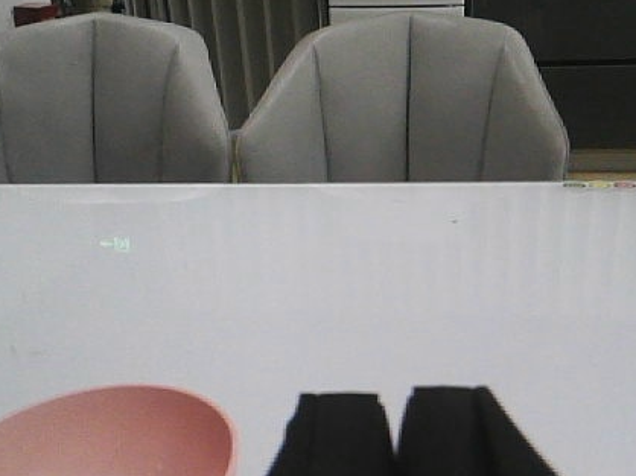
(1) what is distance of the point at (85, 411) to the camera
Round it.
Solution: 40 centimeters
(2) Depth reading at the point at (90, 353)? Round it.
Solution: 56 centimeters
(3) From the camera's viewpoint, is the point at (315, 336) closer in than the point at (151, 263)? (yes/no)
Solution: Yes
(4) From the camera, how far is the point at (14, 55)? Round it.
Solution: 120 centimeters
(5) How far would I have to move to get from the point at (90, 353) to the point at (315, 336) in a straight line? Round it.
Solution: 16 centimeters
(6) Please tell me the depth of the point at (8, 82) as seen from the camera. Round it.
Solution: 120 centimeters
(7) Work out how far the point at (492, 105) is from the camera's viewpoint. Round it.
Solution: 108 centimeters
